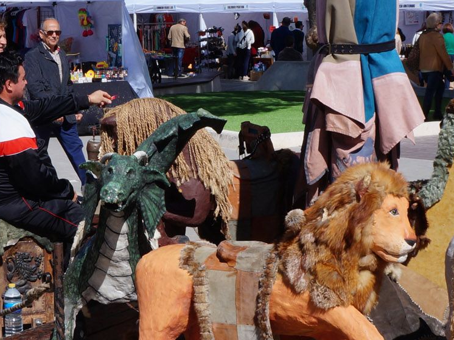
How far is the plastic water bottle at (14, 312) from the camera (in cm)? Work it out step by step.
Edge pixels: (12, 282), (13, 335)
Real size ≈ 31.0 cm
Size in pixels = √((13 - 12)² + (335 - 282)²) = 53 px
Focal length ≈ 1020 px
Distance from the camera = focal length · real size / size in pixels = 1020 · 31.0 / 53 = 596.6 cm
